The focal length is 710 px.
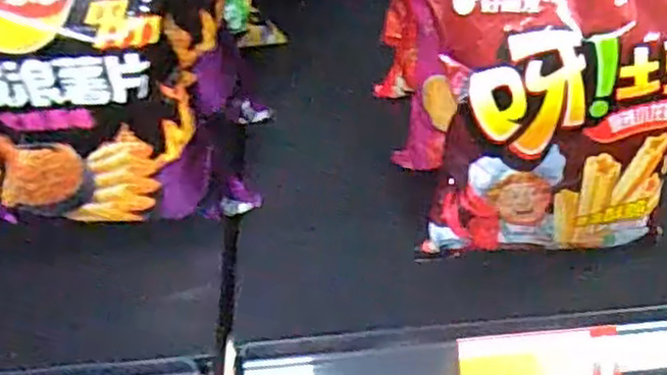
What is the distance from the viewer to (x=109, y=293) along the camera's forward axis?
1.995ft

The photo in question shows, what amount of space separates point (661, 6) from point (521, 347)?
0.629ft

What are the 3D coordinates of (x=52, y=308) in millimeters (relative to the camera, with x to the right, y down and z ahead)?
(-220, 99, 588)

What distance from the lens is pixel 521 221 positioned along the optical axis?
0.37 m

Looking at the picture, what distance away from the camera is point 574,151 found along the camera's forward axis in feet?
1.12

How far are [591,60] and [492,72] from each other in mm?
45

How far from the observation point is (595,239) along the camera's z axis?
0.38 m

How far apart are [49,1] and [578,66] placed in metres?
0.25

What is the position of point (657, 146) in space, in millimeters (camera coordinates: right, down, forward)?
(162, -20, 336)

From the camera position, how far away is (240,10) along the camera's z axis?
53.7cm

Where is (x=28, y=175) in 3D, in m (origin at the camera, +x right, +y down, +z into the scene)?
(-0.165, -0.004, 0.416)

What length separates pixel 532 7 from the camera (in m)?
0.31

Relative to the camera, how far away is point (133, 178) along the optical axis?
0.41 metres

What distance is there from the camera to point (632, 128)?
1.086ft

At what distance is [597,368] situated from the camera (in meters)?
0.38
